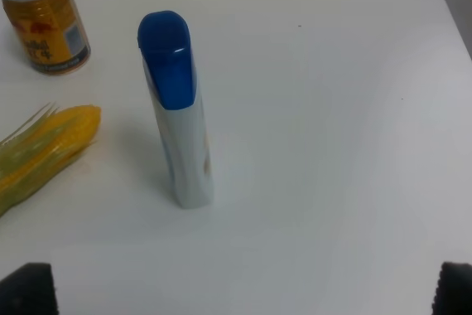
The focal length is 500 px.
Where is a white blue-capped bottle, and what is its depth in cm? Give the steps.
Pixel: (175, 111)
Edge pixels: (155, 114), (200, 105)
Size in pixels = sqrt((200 - 155)^2 + (114 - 105)^2) = 46 px
Physical size: about 3.1 cm
Depth = focal length * physical size / size in pixels = 500 * 3.1 / 46 = 33.7 cm
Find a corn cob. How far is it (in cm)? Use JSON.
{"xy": [27, 168], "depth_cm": 42.1}
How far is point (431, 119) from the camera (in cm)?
48.2
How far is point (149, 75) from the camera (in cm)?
31.3
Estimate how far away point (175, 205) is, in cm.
43.2
